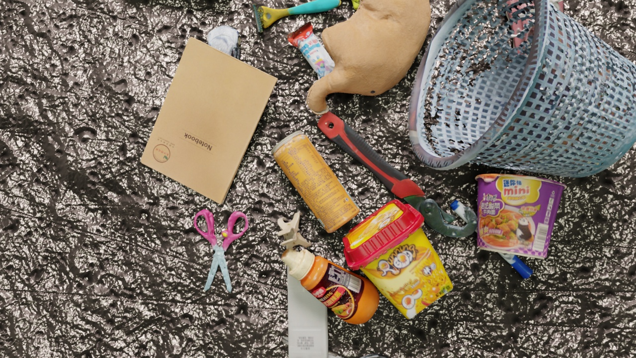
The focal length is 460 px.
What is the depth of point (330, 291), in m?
0.595
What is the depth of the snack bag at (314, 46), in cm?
67.7
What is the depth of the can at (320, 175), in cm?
65.6
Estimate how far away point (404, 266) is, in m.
0.563
